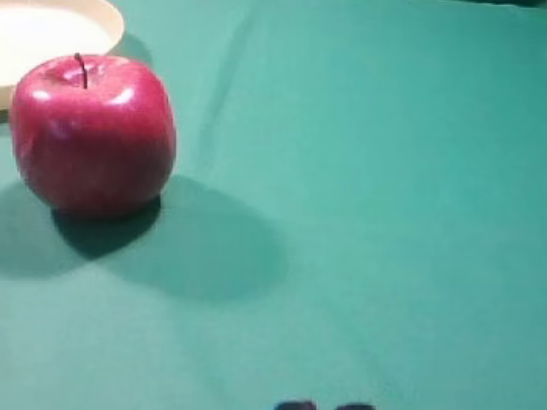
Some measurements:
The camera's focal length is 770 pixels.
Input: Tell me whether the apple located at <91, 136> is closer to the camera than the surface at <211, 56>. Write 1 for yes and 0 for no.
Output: 1
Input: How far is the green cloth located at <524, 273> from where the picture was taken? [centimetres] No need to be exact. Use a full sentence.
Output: Seen from the camera, the green cloth located at <524, 273> lies at a depth of 36 cm.
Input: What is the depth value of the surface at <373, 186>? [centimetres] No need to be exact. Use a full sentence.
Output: The surface at <373, 186> is at a depth of 42 cm.
